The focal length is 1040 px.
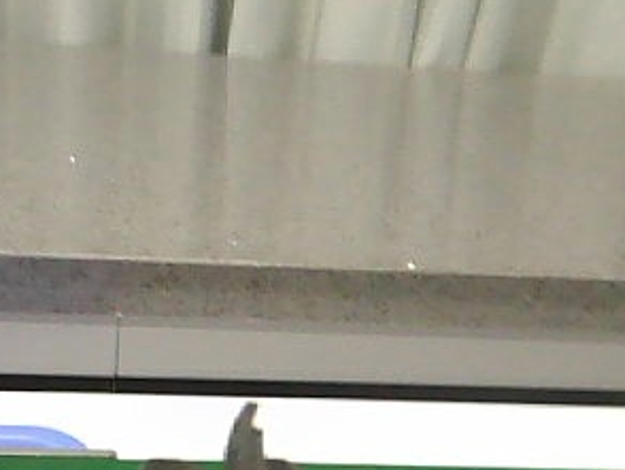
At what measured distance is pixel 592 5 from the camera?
47.28 inches

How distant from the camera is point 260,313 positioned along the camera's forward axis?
0.63 metres

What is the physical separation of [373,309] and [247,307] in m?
0.08

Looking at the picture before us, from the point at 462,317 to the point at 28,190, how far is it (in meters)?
0.30

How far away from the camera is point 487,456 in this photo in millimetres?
621

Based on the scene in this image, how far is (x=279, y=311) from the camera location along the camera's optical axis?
0.64 meters

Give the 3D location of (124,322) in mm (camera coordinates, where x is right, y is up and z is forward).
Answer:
(-114, -53, 626)

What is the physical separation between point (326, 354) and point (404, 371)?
5.2 cm

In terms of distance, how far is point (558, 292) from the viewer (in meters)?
0.64

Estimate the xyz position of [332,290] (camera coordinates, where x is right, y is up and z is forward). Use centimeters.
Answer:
(1.2, -3.4, 63.2)

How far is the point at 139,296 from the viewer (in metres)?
0.62

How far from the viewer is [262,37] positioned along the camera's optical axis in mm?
1168

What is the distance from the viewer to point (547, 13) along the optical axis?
1.20m

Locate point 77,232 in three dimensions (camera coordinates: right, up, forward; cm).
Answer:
(-14.6, 0.2, 63.9)

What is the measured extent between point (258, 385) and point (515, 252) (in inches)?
7.23

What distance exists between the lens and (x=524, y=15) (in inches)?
47.20

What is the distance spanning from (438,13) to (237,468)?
1.10 metres

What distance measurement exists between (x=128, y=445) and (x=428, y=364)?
7.75 inches
